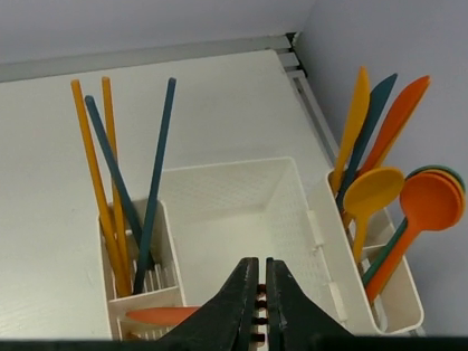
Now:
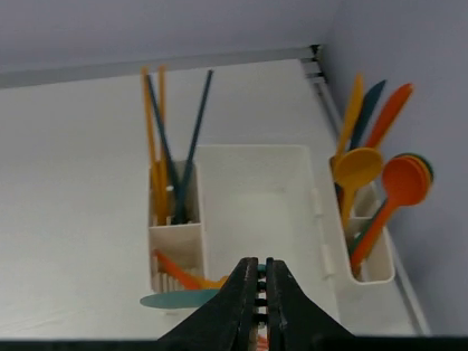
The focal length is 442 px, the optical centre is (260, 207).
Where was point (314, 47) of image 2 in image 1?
[290, 35]
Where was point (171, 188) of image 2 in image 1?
[131, 232]
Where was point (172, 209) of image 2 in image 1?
[134, 255]
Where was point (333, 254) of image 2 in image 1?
[344, 296]
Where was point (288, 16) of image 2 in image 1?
[257, 0]
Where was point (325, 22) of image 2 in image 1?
[300, 6]
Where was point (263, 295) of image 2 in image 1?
on the gripper
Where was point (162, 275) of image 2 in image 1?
out of view
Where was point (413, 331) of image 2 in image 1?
out of view
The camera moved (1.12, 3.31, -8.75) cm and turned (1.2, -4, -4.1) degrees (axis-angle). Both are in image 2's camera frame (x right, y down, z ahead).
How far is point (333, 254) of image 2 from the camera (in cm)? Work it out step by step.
Match in image 1: (344, 296)
Lens distortion: small
Without the rotation = (344, 296) rotated by (-1.2, 4, 4.1) degrees = (370, 314)
Shift in y = 314 − 254 = 60 px
Pixels from centre = 314 − 207 = 107 px
Depth = (focal length × move down − pixels from centre × move ahead) / shift = (442 × 3.31 − 107 × (-8.75)) / 60 = (1463.02 − (-936.25)) / 60 = 2399.27 / 60 = 40.0 cm
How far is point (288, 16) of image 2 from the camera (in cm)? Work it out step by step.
Match in image 1: (257, 0)
Lens distortion: small
Without the rotation = (257, 0) rotated by (-1.2, 4, 4.1) degrees = (302, 12)
Shift in x = 302 − 288 = 14 px
Pixels from centre = 302 − 260 = 42 px
Depth = (focal length × move right − pixels from centre × move ahead) / shift = (442 × 1.12 − 42 × (-8.75)) / 14 = (495.04 − (-367.5)) / 14 = 862.54 / 14 = 61.6 cm
